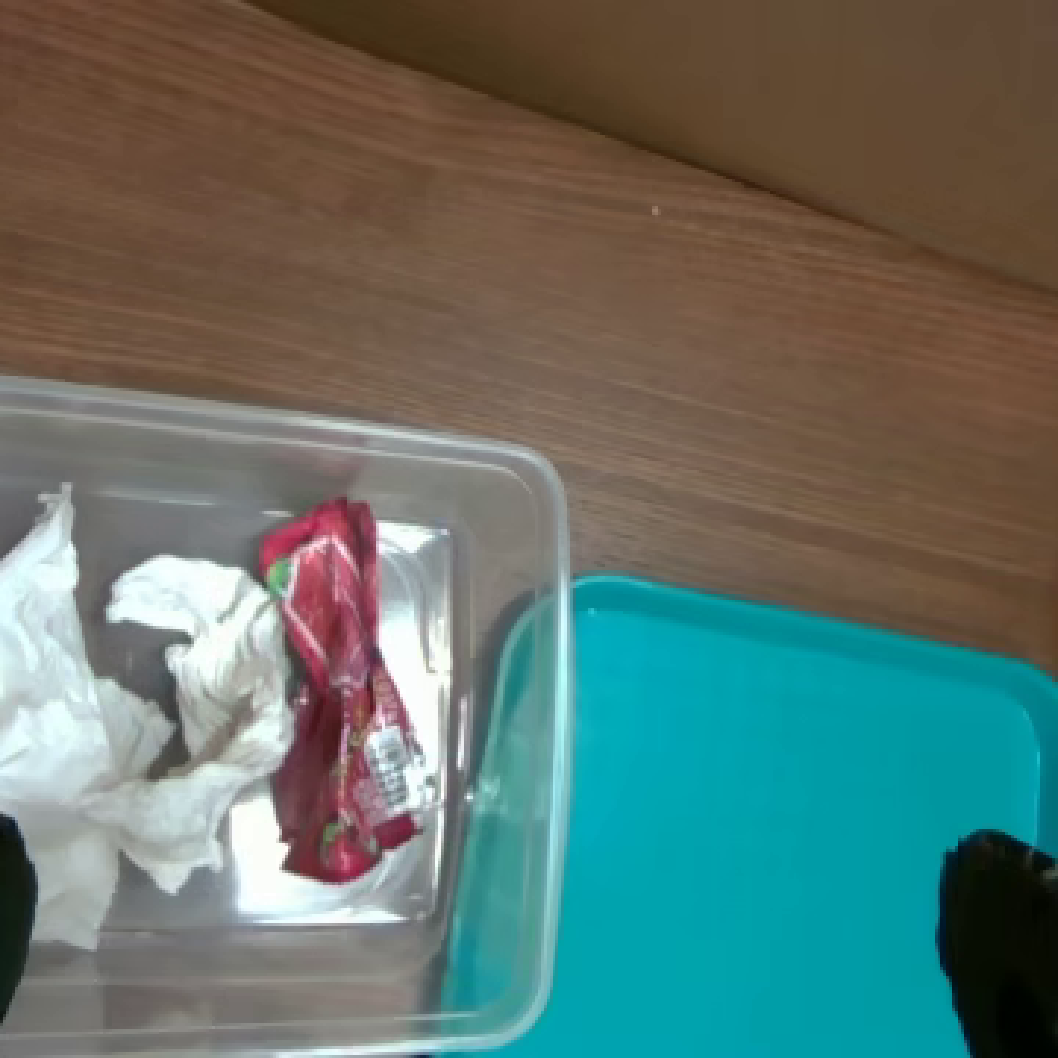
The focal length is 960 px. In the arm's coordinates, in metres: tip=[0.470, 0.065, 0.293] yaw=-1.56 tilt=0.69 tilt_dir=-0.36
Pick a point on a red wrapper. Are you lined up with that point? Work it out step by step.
Red wrapper: at (348, 783)
Where the gripper would land if it went straight down: (282, 746)
Gap right in the image ≈ 0.024 m
Gap up in the image ≈ -0.013 m
Image right, in the arm's axes = (cos(yaw), sin(yaw)) = (cos(-1.56), sin(-1.56)) = (0.011, -1.000)
Image up, in the arm's axes = (-sin(yaw), cos(yaw)) = (1.000, 0.011)
Move = gap right × image right + gap up × image up = 0.024 × (0.011, -1.000) + (-0.013) × (1.000, 0.011) = (-0.013, -0.024) m
Target = tip + move = (0.470, 0.065) + (-0.013, -0.024) = (0.457, 0.041) m
Distance to move = √((-0.013)² + (-0.024)²) = 0.027 m
Lined up (within 0.02 m)? 0.027 ≥ 0.02, so no
